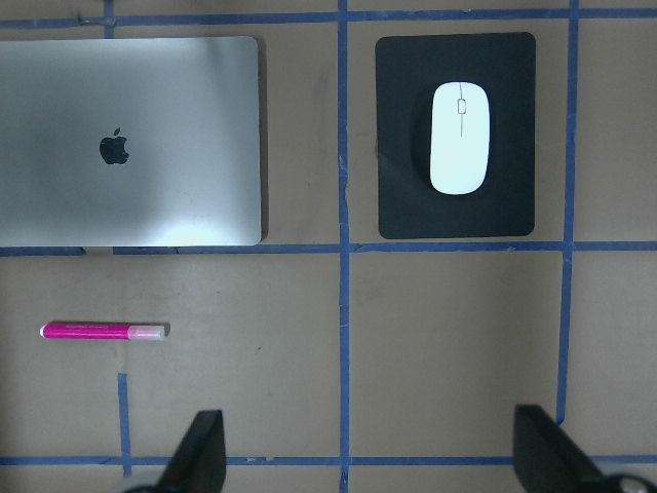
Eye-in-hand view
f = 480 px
Input: Where in the image do you see the mouse, and how far from the camera (in centimeters)?
Output: (461,137), 48.0cm
Input: Where along the depth axis is the surface at (279,294), counting from the camera (centimeters)?
Output: 52.0cm.
Input: Find the pen and give the pixel.
Output: (103,332)
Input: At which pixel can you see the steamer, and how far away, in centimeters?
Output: I don't see any steamer in this image.
Input: Locate the notebook and estimate the distance from the camera (centimeters).
Output: (185,143), 50.0cm
Input: please estimate depth for the surface at (106,184)
(Unit: centimeters)
Output: 50.4cm.
